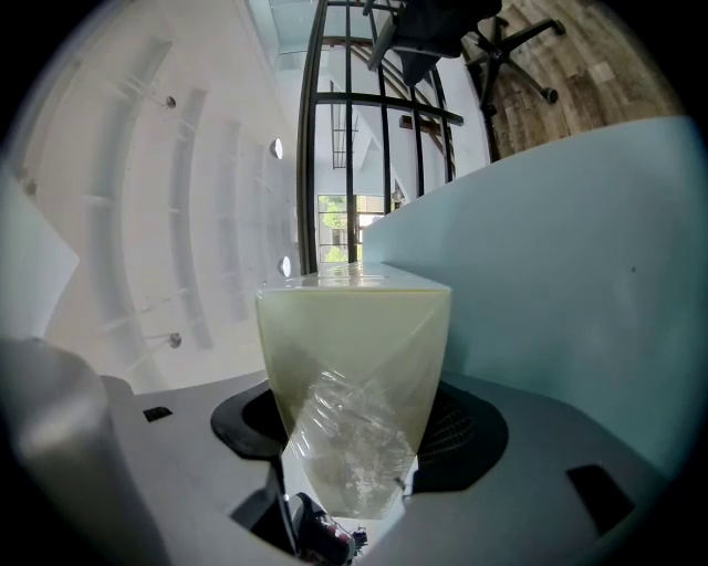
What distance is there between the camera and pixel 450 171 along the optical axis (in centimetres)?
71.7
